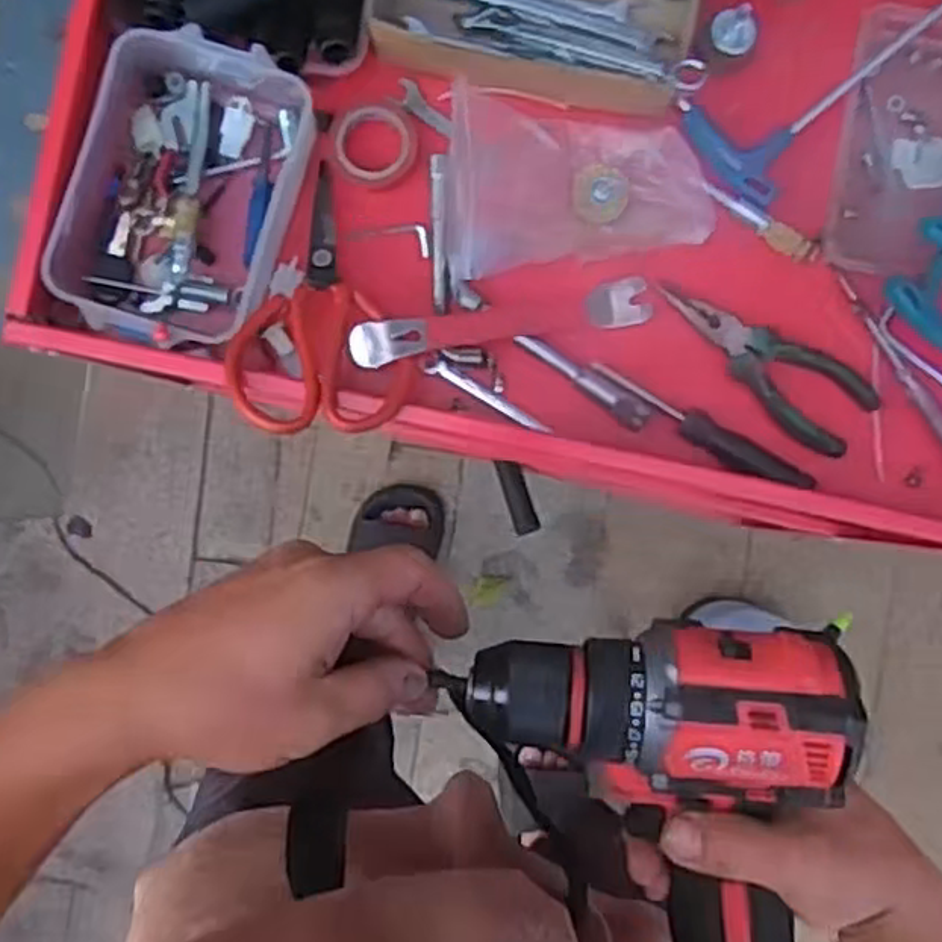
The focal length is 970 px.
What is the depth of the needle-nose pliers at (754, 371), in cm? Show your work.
Edges: (661, 286), (879, 407)
Real span across the line of sight ≈ 16.1 cm
Apparent span = √((879 - 661)² + (407 - 286)²) = 249 px
Depth = focal length × real span / apparent span = 970 × 16.1 / 249 = 62.7 cm
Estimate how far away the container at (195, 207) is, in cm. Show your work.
Edges: (231, 46), (134, 341)
Real span across the line of sight ≈ 19.8 cm
Apparent span = √((231 - 134)² + (341 - 46)²) = 311 px
Depth = focal length × real span / apparent span = 970 × 19.8 / 311 = 61.8 cm
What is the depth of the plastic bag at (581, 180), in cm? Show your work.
Edges: (447, 203), (714, 201)
Real span across the line of sight ≈ 16.9 cm
Apparent span = √((714 - 447)² + (203 - 201)²) = 267 px
Depth = focal length × real span / apparent span = 970 × 16.9 / 267 = 61.4 cm
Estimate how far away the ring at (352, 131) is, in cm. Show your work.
Edges: (330, 146), (417, 146)
Real span across the line of sight ≈ 5.7 cm
Apparent span = 417 - 330 = 87 px
Depth = focal length × real span / apparent span = 970 × 5.7 / 87 = 63.6 cm
